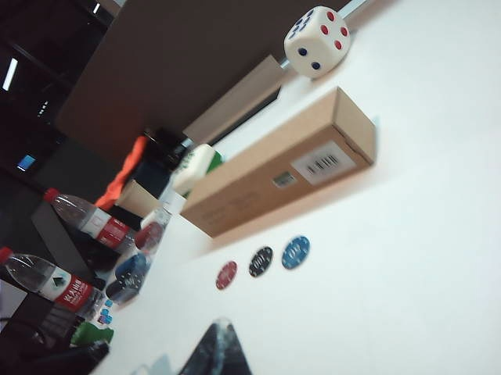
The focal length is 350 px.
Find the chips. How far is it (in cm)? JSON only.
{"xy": [261, 261], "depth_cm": 41.1}
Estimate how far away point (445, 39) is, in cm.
40.0
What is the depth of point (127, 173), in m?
0.984
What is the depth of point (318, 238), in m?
0.360
